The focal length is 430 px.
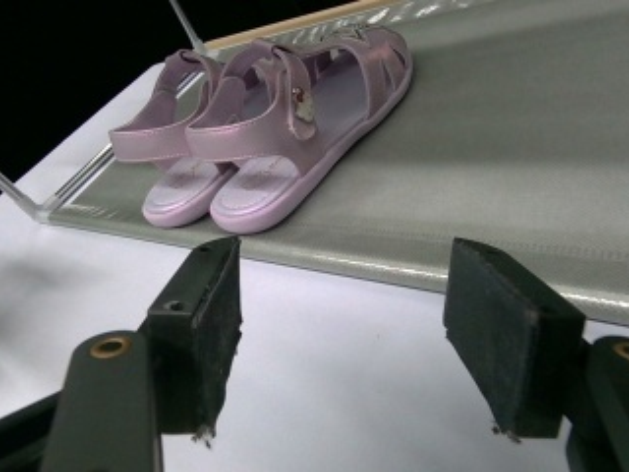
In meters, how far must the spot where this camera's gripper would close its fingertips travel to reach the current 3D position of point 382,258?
0.07

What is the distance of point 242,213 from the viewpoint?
0.22 meters

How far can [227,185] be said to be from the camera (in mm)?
243

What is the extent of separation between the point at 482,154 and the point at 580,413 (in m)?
0.15

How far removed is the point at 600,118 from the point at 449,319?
139 mm

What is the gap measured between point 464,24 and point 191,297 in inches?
11.54

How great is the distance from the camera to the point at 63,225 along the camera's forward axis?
0.35 m

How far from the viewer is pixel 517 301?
0.07 meters

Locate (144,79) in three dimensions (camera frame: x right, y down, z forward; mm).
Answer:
(-232, -213, 574)

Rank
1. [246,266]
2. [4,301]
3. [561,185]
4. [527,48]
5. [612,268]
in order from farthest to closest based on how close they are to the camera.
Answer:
[4,301] → [527,48] → [246,266] → [561,185] → [612,268]

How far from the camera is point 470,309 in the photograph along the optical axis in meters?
0.09

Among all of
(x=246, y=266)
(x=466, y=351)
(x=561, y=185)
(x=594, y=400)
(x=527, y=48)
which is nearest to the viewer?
(x=594, y=400)

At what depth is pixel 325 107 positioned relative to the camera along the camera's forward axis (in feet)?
0.88

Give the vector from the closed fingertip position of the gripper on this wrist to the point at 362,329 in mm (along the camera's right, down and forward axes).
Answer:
(13, 29, 51)

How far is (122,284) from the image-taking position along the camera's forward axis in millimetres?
257

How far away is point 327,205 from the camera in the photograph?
0.22 metres

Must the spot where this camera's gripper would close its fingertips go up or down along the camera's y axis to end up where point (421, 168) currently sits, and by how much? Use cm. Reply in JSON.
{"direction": "up", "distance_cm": 4.0}

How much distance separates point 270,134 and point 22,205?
0.948 feet

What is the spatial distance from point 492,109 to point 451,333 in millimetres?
158

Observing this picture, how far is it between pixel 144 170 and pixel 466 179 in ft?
0.88

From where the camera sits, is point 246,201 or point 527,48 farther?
point 527,48

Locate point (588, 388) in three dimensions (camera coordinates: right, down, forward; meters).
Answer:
(0.041, 0.023, 0.064)

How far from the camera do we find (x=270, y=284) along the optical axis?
0.20 meters

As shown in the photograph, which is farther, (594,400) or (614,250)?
(614,250)

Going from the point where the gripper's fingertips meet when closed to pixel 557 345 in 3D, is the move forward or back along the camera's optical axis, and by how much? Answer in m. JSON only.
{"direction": "back", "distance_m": 0.044}

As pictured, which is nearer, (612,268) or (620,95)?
(612,268)

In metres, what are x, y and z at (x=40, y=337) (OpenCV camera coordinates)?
(-0.168, 0.062, 0.256)
